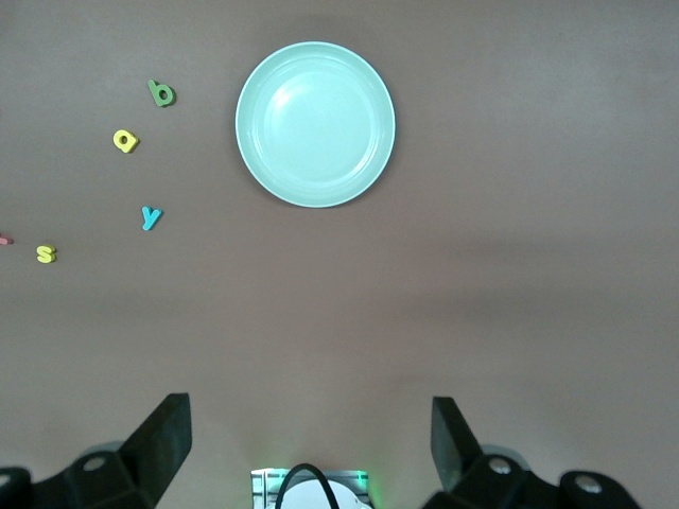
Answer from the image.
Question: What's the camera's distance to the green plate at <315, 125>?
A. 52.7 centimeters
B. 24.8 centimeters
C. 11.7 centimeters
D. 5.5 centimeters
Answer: A.

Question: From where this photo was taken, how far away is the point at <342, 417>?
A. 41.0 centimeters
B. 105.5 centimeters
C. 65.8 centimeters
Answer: C.

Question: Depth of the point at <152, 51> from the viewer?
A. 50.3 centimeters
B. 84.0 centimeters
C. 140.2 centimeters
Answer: A.

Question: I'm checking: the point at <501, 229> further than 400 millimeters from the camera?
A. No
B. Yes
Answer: B.

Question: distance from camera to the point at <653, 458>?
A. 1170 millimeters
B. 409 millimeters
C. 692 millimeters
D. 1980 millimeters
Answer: C.

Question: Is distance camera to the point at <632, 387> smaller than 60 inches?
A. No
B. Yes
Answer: B.

